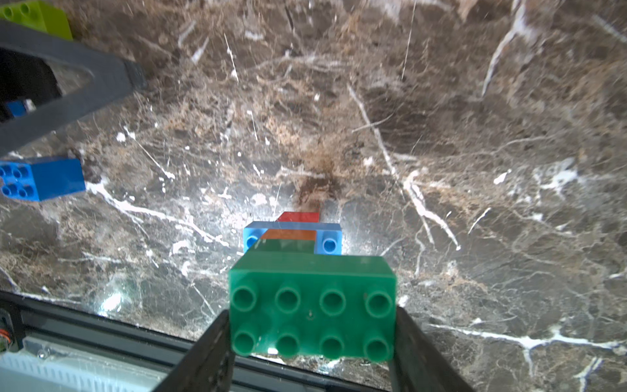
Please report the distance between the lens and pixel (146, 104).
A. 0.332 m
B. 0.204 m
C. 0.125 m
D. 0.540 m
B. 0.204 m
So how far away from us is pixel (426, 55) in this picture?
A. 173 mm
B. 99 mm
A. 173 mm
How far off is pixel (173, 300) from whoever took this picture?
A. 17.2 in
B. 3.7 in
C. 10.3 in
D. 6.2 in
C. 10.3 in
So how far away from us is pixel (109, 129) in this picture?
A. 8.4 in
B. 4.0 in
A. 8.4 in
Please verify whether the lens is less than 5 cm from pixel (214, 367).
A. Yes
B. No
B. No
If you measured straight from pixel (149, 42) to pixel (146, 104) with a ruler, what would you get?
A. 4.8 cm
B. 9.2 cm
A. 4.8 cm
